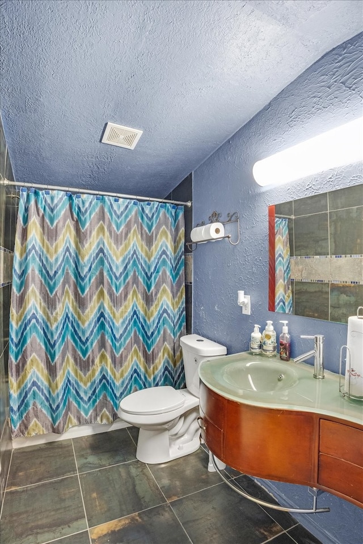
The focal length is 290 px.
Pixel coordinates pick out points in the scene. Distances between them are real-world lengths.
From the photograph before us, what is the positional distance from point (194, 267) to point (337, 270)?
4.33 ft

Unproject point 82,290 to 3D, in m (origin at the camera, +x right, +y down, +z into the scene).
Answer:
(-0.76, 0.15, 2.25)

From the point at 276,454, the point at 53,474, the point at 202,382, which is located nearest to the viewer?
the point at 276,454

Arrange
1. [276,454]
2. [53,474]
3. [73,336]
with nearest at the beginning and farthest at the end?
[276,454] < [53,474] < [73,336]

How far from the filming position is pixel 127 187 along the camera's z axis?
2.76m

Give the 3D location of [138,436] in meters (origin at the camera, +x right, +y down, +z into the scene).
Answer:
(-0.33, 1.27, 2.26)

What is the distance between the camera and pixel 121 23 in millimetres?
1112

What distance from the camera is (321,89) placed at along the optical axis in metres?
1.36

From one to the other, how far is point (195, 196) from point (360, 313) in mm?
1621

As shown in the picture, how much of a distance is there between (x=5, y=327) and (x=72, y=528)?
4.06 feet

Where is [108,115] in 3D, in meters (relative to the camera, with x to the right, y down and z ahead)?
(-0.42, -0.88, 1.66)

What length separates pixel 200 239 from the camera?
2160 mm

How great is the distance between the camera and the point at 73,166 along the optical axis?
2.28 metres

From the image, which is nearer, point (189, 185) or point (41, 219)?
point (41, 219)

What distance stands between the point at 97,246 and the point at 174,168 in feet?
2.94

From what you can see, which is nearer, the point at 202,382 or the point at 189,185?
the point at 202,382

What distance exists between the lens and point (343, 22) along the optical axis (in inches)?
45.1

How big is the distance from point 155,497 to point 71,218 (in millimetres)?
1918

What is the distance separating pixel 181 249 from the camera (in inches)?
103

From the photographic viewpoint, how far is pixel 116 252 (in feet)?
7.75

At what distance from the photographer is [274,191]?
5.39 feet

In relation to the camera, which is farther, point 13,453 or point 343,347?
point 13,453

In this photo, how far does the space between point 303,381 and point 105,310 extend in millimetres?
1552
